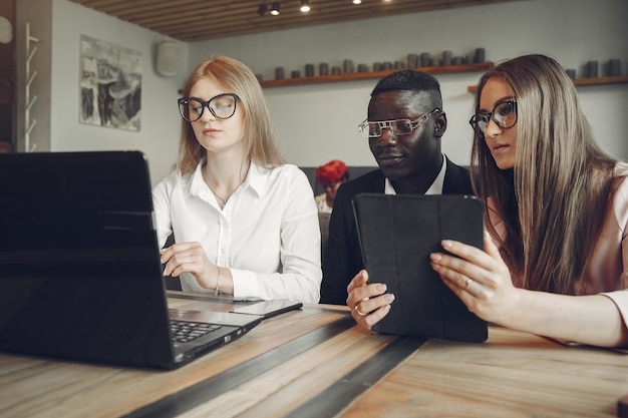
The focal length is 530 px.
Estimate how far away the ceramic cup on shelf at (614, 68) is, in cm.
483.6
